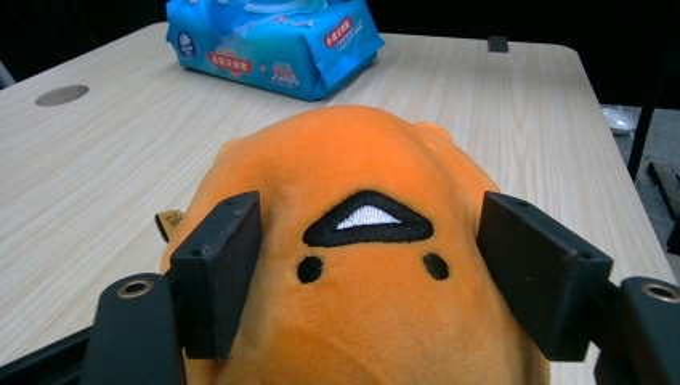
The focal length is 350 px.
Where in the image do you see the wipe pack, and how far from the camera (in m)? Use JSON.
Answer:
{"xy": [273, 40], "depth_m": 0.303}

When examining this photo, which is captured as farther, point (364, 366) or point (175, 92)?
point (175, 92)

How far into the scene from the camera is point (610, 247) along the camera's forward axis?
7.43 inches

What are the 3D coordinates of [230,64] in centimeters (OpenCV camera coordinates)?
(-11.0, -12.8, 34.7)

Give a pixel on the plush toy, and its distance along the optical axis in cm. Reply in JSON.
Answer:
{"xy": [369, 161], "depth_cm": 9.3}

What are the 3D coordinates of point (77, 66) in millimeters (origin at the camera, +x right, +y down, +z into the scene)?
(-325, -157, 428)

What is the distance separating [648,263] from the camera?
0.180 meters

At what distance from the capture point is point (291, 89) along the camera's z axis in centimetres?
32.4

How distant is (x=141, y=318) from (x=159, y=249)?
166mm

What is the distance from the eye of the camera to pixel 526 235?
0.258ft

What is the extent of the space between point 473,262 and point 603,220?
170 mm

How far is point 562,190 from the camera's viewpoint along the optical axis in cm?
22.4

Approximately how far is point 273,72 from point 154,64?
0.191 metres

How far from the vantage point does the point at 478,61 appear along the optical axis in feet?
1.234

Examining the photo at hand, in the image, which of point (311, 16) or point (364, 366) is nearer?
point (364, 366)

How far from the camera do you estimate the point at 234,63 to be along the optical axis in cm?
34.2

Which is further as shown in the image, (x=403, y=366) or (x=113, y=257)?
(x=113, y=257)

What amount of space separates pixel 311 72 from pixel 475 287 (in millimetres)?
265

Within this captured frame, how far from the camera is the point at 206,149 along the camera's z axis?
10.93 inches
